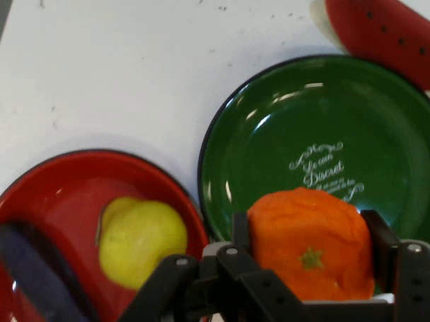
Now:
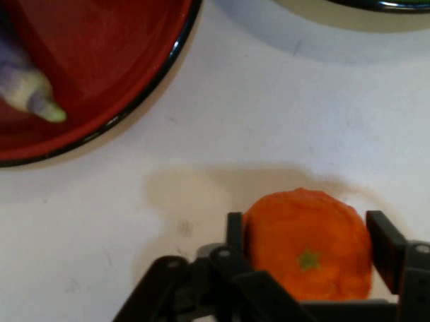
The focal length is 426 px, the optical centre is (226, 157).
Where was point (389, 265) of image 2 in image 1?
on the gripper
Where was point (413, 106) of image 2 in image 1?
out of view
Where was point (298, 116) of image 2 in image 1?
out of view
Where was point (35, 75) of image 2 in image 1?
out of view
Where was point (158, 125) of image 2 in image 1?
out of view
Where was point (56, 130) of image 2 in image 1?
out of view
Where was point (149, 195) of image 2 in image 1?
out of view
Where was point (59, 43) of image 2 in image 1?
out of view
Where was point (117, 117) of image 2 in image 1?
out of view
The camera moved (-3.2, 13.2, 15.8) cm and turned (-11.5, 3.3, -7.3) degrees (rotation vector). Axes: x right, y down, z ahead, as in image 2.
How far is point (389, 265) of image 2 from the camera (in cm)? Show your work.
Same point in image 1: it moves with the camera, so can't triangulate
Estimated depth ≈ 14.8 cm
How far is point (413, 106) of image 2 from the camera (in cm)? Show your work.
Same point in image 1: out of view, so can't triangulate
Estimated depth ≈ 23.8 cm
